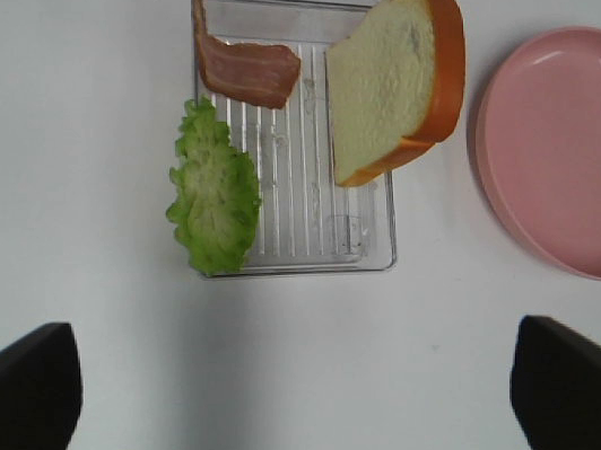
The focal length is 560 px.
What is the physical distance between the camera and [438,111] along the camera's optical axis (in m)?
0.301

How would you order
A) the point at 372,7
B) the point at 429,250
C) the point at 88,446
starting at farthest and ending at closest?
1. the point at 429,250
2. the point at 372,7
3. the point at 88,446

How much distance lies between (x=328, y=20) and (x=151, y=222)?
0.192 meters

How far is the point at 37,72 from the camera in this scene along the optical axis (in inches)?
14.84

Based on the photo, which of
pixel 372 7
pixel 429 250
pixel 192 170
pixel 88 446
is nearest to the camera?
pixel 192 170

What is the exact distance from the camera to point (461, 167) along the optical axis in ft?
1.473

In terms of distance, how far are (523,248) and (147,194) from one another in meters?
0.296

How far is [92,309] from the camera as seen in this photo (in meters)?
0.368

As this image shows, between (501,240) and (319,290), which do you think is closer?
(319,290)

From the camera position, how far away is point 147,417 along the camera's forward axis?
0.369 m

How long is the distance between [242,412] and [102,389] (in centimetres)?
9.3

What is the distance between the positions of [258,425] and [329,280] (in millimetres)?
112

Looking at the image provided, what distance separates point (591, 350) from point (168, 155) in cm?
33.2

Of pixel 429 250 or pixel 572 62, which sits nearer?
pixel 429 250

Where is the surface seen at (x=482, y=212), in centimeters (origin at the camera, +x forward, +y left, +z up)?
(44.9, -14.6, 1.0)

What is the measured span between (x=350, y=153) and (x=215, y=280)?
0.129 m

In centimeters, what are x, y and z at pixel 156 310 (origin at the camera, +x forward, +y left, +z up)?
(37.8, 9.7, -5.8)

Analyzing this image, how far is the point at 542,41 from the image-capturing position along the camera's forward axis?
1.491 ft

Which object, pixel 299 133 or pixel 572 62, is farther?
pixel 572 62

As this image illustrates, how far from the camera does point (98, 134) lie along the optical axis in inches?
15.04

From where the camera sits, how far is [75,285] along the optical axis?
14.45 inches

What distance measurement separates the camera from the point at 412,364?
41.8 cm

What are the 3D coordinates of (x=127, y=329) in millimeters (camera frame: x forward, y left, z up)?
(372, 115, -70)
